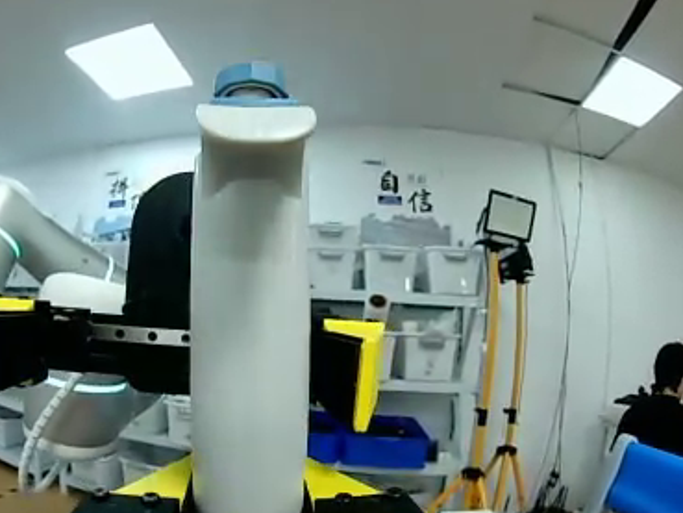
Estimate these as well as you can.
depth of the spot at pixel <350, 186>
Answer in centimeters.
The distance between the lens and the spot at pixel <350, 186> is 258.7 centimeters.
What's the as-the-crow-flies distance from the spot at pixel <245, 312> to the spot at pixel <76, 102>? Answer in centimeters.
Measured in 3D, the distance from the spot at pixel <245, 312> to the spot at pixel <76, 102> is 292.0 centimeters.
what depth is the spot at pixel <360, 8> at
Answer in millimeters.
The depth of the spot at pixel <360, 8> is 1621 millimeters.
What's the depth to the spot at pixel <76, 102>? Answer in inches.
The z-distance from the camera to the spot at pixel <76, 102> is 83.5 inches.
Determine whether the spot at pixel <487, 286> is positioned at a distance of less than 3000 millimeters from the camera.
Yes.
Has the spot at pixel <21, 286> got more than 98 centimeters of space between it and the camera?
Yes.
